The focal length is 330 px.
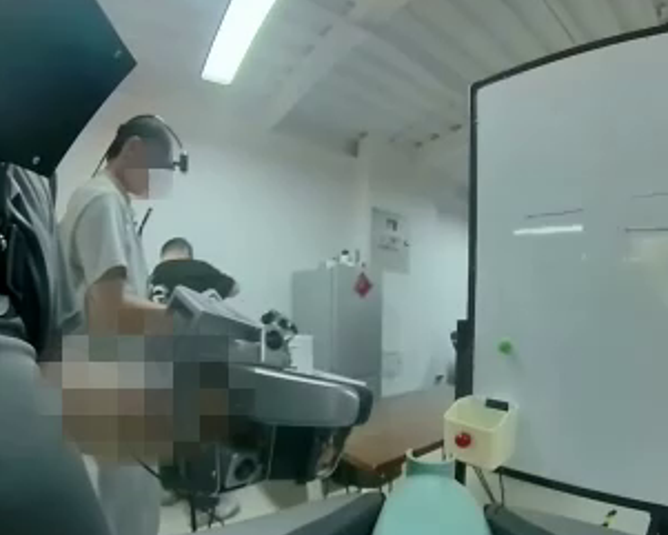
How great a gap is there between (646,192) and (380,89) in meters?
3.068

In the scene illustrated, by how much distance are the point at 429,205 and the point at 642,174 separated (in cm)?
375.4

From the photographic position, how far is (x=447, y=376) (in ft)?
13.011

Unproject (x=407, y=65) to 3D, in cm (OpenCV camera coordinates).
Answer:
(53.7, -176.0, 271.3)

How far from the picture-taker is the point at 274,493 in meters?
2.212

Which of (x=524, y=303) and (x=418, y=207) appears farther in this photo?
(x=418, y=207)

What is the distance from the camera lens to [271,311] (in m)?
2.423

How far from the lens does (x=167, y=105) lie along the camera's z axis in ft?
9.917

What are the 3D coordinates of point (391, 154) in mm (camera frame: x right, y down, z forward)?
(637, -1356, 3944)

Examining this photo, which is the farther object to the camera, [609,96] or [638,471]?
[609,96]

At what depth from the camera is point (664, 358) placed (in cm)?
38.2

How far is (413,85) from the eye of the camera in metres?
2.968

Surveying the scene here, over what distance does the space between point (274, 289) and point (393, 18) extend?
2.448m

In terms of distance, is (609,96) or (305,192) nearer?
(609,96)

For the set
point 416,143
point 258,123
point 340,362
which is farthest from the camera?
point 416,143

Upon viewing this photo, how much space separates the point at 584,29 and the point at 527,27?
0.429 meters

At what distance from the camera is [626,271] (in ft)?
1.529

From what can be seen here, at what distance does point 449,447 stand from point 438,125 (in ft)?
11.925

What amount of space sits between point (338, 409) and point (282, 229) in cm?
328.1

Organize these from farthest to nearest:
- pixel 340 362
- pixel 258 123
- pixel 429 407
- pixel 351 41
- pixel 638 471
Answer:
pixel 258 123
pixel 340 362
pixel 351 41
pixel 429 407
pixel 638 471

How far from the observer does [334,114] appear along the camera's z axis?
356.9 centimetres

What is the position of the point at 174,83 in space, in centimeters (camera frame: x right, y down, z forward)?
(-153.0, -169.7, 302.6)

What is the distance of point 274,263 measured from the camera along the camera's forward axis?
3.312 m
